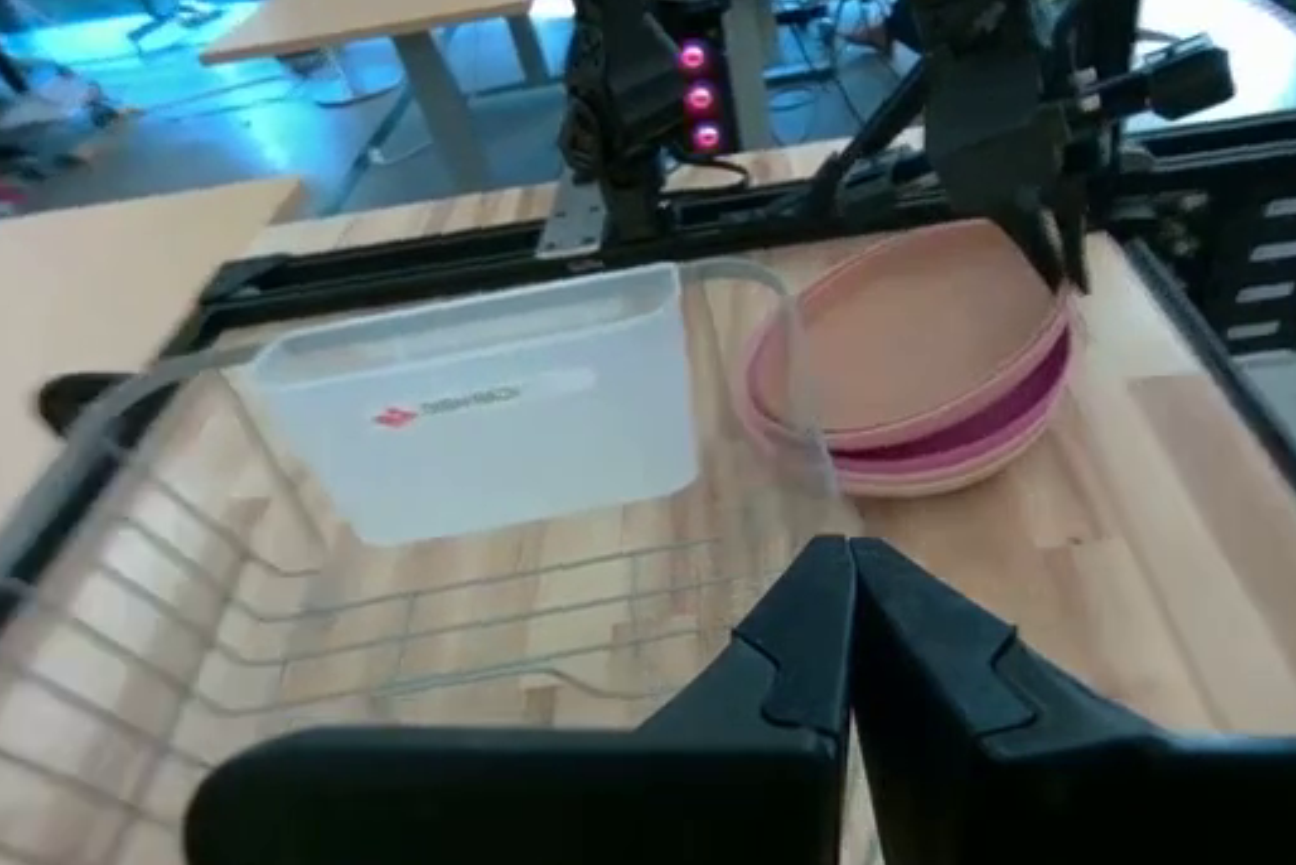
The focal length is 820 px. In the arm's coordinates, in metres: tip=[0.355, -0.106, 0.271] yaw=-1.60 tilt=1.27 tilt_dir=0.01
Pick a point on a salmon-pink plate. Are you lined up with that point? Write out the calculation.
Salmon-pink plate: pixel (929, 313)
Spot straight below the gripper: below the picture
Offset right in the picture ≈ 0.063 m
Offset up in the picture ≈ 0.359 m
Picture right, in the arm's axes = (cos(yaw), sin(yaw)) = (cos(-1.60), sin(-1.60)) = (-0.029, -1.000)
Picture up, in the arm's axes = (-sin(yaw), cos(yaw)) = (1.000, -0.029)
Move = offset right · picture right + offset up · picture up = 0.063 · (-0.029, -1.000) + 0.359 · (1.000, -0.029) = (0.357, -0.073) m
New position = tip + move = (0.355, -0.106) + (0.357, -0.073) = (0.712, -0.179) m
Length of the move = √(0.357² + (-0.073)²) = 0.364 m
Lined up (within 0.02 m)? 0.364 ≥ 0.02, so no
